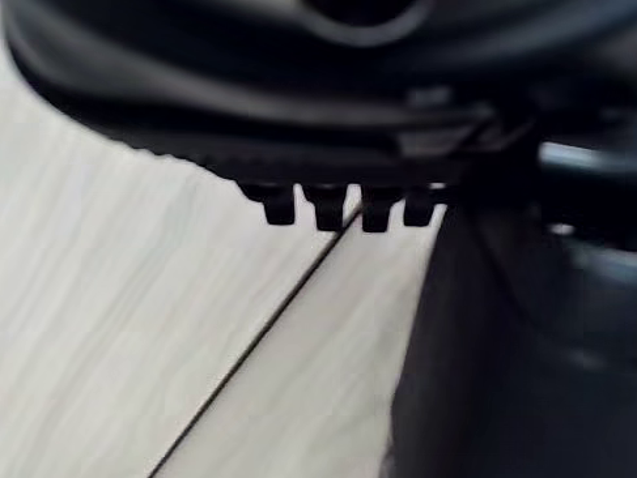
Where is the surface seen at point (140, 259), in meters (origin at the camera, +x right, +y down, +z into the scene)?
(-0.186, 0.023, 0.426)

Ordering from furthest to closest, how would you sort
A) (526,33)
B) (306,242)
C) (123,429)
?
1. (123,429)
2. (306,242)
3. (526,33)

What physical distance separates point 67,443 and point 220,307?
0.986 feet

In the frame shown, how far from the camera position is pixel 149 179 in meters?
0.408

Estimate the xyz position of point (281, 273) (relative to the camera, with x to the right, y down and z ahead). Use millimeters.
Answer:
(-34, 34, 373)

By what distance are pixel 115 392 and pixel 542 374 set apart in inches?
20.45

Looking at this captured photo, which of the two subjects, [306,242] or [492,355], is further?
[306,242]

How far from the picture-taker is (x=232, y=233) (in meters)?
0.385

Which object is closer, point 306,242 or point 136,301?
point 306,242

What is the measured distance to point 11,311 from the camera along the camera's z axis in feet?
1.642

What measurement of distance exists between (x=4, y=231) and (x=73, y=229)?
0.339 feet

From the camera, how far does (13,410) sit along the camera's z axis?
1.740 feet

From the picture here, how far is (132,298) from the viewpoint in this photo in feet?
1.434

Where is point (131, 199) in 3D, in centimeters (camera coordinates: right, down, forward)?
(-19.1, -4.0, 41.8)

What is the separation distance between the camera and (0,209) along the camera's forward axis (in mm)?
480

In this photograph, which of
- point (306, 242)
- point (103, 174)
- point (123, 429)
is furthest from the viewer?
point (123, 429)

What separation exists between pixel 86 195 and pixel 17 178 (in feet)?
0.315

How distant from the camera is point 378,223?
0.192m

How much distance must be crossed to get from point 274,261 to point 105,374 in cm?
25.9

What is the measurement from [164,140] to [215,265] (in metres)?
0.357

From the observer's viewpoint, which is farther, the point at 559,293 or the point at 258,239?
the point at 258,239

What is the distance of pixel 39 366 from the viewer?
0.499m

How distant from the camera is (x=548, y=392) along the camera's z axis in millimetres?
44
